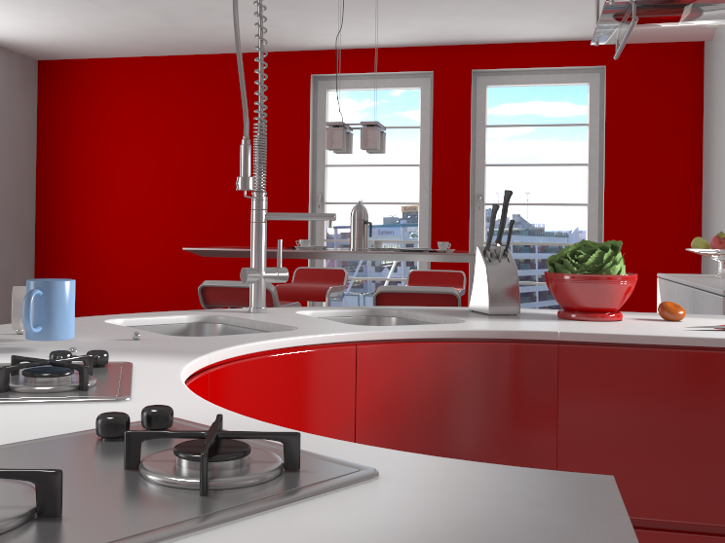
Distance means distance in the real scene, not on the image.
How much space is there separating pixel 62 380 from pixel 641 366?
1.28m

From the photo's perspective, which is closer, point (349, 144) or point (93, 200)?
point (349, 144)

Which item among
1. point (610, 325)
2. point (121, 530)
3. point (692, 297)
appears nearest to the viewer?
point (121, 530)

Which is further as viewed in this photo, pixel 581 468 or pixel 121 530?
pixel 581 468

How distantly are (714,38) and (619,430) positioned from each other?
1122 mm

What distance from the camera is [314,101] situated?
23.4 feet

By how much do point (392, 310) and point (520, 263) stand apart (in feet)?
15.2

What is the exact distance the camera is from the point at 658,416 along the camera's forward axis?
1898 mm

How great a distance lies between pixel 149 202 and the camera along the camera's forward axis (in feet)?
23.9

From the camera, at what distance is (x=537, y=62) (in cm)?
668

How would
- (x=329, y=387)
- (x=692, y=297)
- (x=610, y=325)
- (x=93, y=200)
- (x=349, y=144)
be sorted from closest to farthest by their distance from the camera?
(x=329, y=387)
(x=610, y=325)
(x=692, y=297)
(x=349, y=144)
(x=93, y=200)

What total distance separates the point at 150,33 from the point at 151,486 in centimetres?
624

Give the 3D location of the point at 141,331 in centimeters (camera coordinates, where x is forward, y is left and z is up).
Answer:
(175, 45, -12)

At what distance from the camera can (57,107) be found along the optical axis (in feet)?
24.4

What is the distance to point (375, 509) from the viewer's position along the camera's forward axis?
25.6 inches

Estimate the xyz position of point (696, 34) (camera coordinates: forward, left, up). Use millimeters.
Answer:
(2290, -873, 623)

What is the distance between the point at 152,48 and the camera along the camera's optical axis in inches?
273

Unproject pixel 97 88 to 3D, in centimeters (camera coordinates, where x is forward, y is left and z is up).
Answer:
(735, 230, 160)

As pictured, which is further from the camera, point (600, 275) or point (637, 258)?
point (637, 258)

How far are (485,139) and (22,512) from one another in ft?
21.4

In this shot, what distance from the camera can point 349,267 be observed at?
7.13 metres

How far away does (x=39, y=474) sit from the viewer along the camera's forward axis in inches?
23.3

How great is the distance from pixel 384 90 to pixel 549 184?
1.52m
